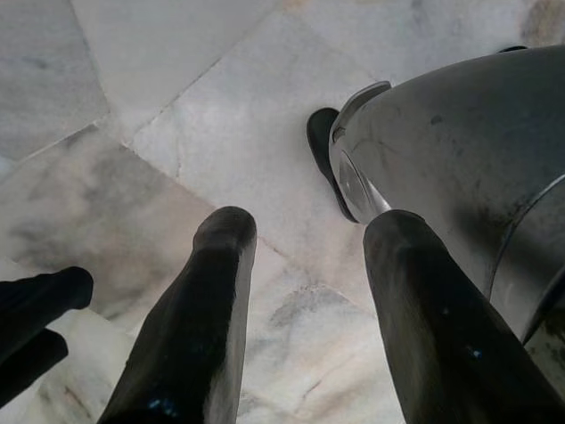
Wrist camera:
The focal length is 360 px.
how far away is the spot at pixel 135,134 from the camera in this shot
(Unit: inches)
22.5in.
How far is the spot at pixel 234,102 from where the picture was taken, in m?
0.556m.
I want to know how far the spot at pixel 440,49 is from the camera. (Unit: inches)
20.8in.
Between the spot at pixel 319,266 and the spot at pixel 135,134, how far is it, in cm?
37.6cm.
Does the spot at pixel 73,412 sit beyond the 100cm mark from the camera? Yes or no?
No.
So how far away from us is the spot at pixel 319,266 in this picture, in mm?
619mm.
